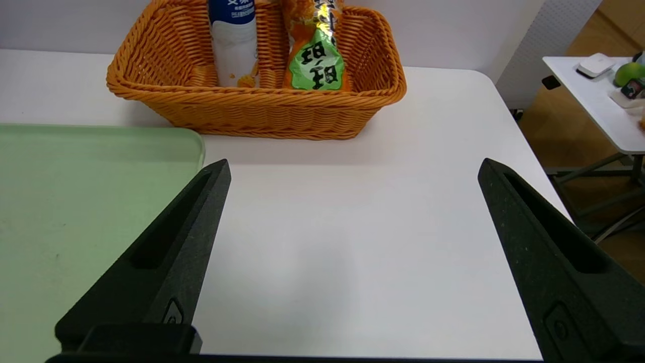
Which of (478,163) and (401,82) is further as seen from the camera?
(478,163)

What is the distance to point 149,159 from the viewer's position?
0.358 metres

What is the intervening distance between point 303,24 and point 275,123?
11.5 centimetres

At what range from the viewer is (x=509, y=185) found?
0.354ft

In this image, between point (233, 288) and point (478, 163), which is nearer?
point (233, 288)

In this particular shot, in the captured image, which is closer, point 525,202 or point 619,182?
point 525,202

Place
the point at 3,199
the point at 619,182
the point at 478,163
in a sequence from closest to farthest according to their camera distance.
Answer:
the point at 3,199 < the point at 478,163 < the point at 619,182

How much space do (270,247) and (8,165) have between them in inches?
11.42

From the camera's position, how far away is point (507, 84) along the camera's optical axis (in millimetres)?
1479

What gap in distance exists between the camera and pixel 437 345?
261 millimetres

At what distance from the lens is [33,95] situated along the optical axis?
0.411 meters

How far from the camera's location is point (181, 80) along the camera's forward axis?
0.423m

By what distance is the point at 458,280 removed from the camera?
0.299 meters

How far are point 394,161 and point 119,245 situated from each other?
0.296 metres

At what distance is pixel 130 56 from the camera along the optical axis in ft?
1.100

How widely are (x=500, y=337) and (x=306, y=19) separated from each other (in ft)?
1.178

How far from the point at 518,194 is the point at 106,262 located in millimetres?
315

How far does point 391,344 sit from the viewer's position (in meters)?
0.259

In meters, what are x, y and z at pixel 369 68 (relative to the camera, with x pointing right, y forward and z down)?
(0.056, 0.417, -0.149)

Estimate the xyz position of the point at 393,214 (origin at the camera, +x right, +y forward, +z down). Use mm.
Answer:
(71, 341, 30)

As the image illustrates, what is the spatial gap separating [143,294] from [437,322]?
259mm

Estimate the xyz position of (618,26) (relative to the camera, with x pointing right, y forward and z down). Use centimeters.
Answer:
(215.9, 240.3, -117.4)

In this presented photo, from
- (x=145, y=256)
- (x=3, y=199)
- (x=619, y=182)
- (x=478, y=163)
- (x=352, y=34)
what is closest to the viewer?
(x=145, y=256)
